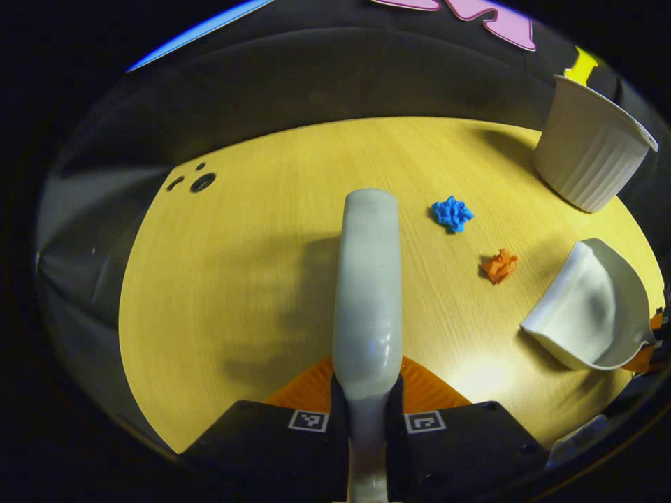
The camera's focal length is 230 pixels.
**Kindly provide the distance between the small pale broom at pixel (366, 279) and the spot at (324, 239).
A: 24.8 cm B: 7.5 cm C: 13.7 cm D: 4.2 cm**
C

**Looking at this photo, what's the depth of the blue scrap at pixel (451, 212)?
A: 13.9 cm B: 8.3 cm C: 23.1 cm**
C

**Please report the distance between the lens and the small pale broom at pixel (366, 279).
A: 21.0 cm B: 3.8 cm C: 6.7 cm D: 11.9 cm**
D

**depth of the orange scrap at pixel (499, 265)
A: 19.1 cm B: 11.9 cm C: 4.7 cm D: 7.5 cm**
A

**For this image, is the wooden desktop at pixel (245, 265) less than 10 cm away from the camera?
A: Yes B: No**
B

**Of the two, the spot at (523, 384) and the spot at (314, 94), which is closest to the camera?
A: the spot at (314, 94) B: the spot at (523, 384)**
B

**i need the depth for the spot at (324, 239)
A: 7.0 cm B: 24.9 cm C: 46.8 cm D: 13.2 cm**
B

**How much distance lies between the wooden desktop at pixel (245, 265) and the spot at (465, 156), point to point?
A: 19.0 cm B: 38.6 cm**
B

